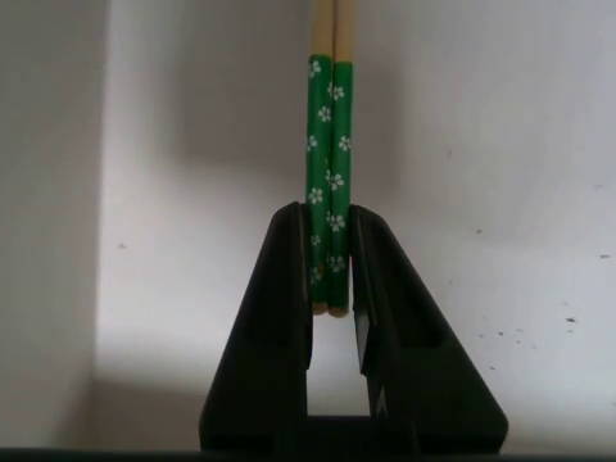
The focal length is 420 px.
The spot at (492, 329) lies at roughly 0.185 m from the camera.
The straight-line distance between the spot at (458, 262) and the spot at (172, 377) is 0.139 m.
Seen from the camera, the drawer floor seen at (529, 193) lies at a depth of 0.170 m.
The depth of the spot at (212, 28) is 0.158 m.
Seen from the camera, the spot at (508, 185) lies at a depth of 0.170 m.
